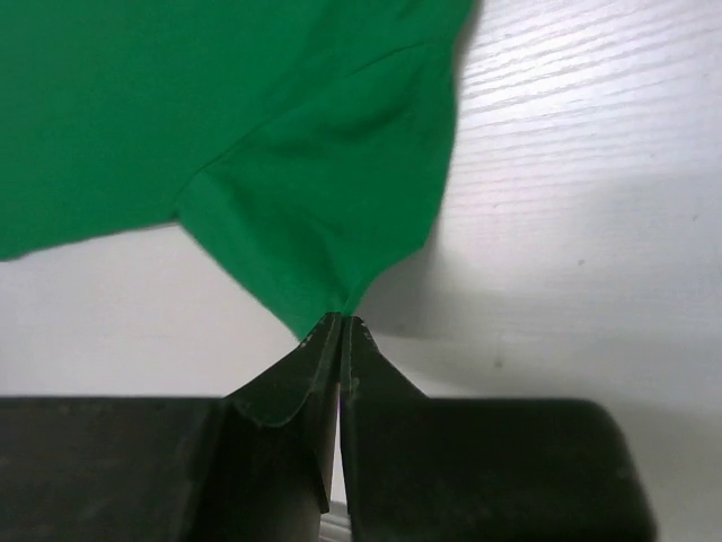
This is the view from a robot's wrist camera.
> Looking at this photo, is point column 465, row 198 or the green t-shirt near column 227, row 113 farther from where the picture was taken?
The green t-shirt near column 227, row 113, it's more distant.
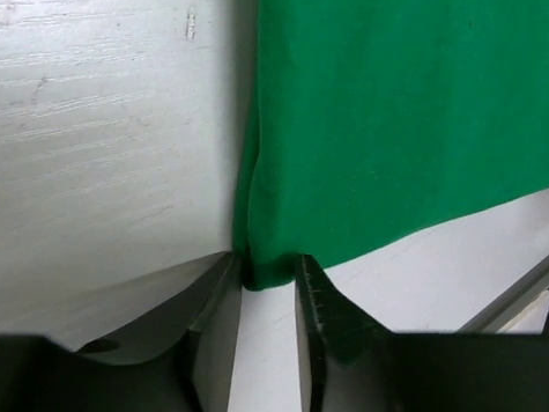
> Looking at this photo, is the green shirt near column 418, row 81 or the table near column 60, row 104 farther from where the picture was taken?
The green shirt, it's more distant.
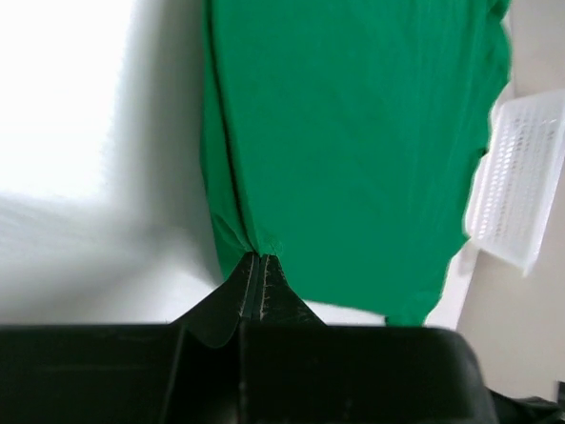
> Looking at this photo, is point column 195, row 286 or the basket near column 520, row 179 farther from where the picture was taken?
The basket near column 520, row 179, it's more distant.
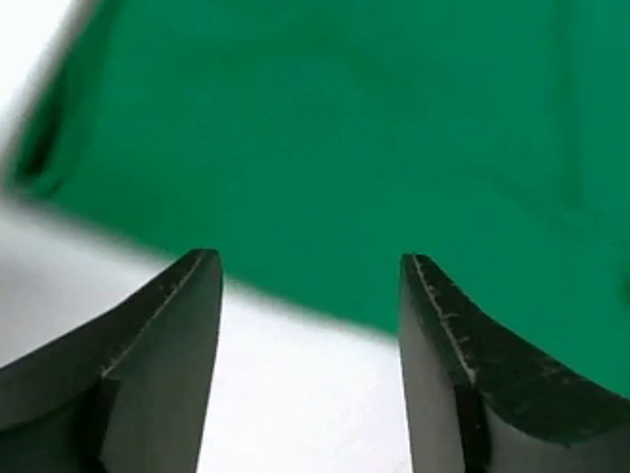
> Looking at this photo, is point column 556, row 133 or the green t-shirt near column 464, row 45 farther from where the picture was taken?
Point column 556, row 133, it's more distant.
